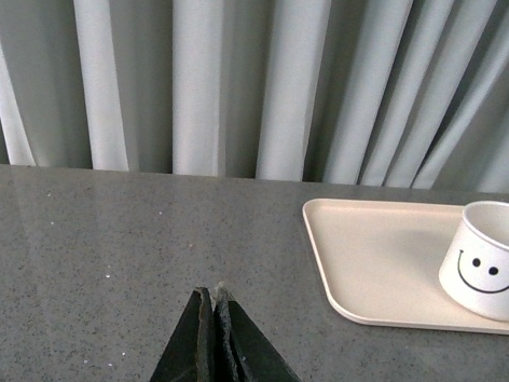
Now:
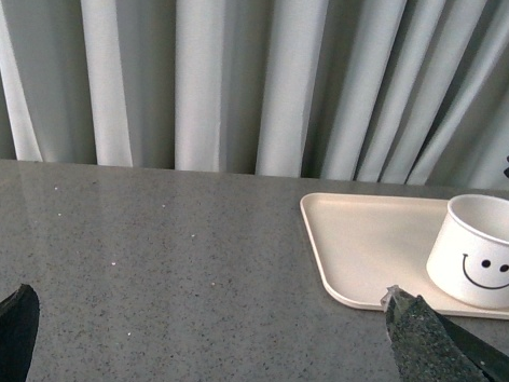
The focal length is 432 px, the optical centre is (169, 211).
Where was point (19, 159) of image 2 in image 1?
[12, 163]
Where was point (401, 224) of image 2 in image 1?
[408, 232]
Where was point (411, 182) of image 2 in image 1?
[417, 186]
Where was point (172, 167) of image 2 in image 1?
[169, 172]
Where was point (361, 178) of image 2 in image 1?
[365, 182]
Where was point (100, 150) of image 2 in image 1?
[95, 154]
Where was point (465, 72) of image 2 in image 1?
[474, 73]
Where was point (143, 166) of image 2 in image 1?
[140, 170]
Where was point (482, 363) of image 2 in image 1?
on the gripper
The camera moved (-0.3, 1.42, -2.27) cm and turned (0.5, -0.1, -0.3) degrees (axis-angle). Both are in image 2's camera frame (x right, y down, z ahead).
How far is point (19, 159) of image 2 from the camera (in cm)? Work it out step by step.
Match in image 1: (12, 163)
Lens distortion: small
Without the rotation = (12, 163) rotated by (-0.5, 0.1, 0.3) degrees = (13, 166)
Parallax in y = 166 − 159 = 7 px, too small to triangulate
Estimated depth ≈ 72.2 cm
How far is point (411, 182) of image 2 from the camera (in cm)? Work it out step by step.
Match in image 1: (417, 186)
Lens distortion: small
Without the rotation = (417, 186) rotated by (-0.5, 0.1, 0.3) degrees = (418, 191)
Parallax in y = 191 − 182 = 9 px, too small to triangulate
Estimated depth ≈ 66.8 cm
